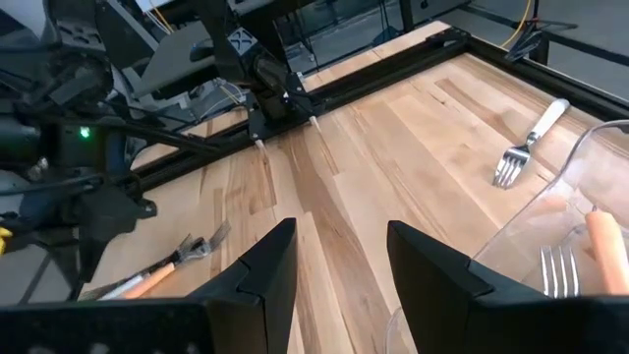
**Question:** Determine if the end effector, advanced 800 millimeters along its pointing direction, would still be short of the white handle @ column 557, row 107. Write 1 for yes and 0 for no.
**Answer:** 0

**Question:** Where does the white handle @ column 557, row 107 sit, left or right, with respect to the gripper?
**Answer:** right

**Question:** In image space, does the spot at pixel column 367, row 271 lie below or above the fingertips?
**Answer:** below

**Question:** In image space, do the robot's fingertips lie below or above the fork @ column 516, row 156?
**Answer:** below

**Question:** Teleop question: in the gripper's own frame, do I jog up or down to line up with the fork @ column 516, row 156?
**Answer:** down

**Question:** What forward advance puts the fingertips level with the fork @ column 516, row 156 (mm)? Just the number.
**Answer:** 252

